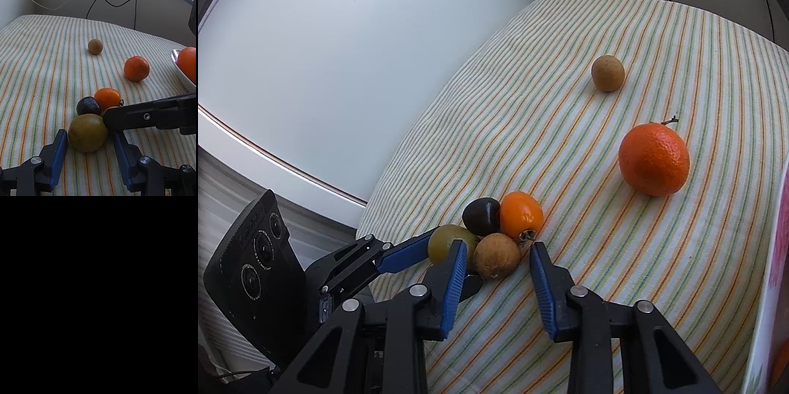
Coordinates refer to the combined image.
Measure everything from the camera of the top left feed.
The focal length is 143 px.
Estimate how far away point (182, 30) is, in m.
0.527
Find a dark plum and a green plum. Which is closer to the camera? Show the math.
Dark plum: pixel (88, 105), depth ≈ 12.7 cm
Green plum: pixel (87, 133), depth ≈ 10.2 cm
Comparison: 10.2 < 12.7
Answer: green plum
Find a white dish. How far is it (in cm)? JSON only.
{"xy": [182, 77], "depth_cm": 18.7}
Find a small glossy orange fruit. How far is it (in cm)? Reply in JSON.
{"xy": [107, 98], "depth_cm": 13.9}
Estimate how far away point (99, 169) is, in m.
0.105
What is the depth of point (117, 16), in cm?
50.0
